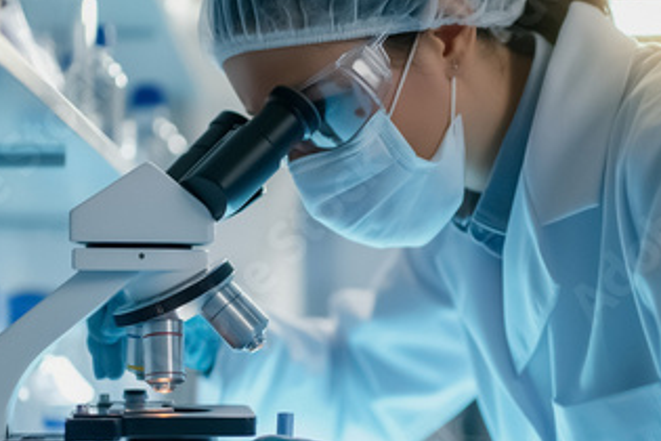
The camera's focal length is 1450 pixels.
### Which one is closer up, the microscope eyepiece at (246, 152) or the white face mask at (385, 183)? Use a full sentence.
In the depth comparison of the microscope eyepiece at (246, 152) and the white face mask at (385, 183), the closer one is the microscope eyepiece.

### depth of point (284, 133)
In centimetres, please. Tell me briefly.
Point (284, 133) sits 103.0 centimetres from the camera.

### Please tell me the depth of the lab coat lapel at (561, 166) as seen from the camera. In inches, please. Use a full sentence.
The z-distance from the camera to the lab coat lapel at (561, 166) is 46.1 inches.

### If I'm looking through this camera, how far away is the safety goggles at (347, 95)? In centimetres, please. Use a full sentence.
The estimated depth of the safety goggles at (347, 95) from the camera is 114.4 centimetres.

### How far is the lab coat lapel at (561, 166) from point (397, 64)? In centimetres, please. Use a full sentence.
The 3D distance between the lab coat lapel at (561, 166) and point (397, 64) comes to 15.7 centimetres.

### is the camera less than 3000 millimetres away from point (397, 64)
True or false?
True.

